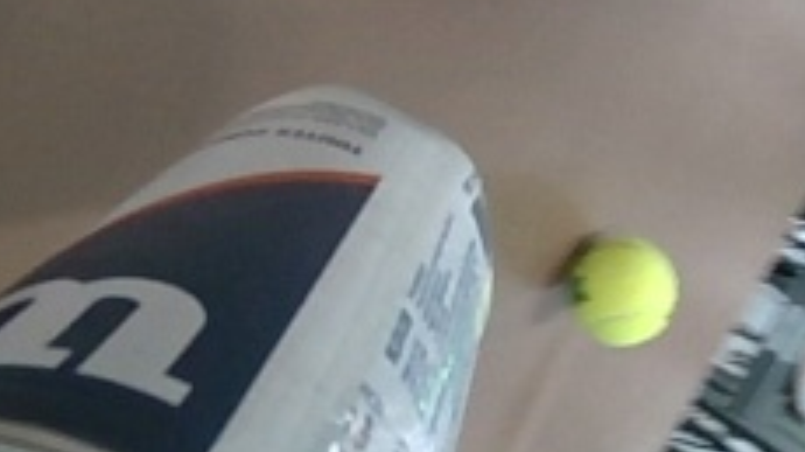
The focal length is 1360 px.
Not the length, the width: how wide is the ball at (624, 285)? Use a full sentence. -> The ball at (624, 285) measures 2.7 in across.
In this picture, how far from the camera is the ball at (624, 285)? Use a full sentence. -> The ball at (624, 285) is at a depth of 33.3 in.
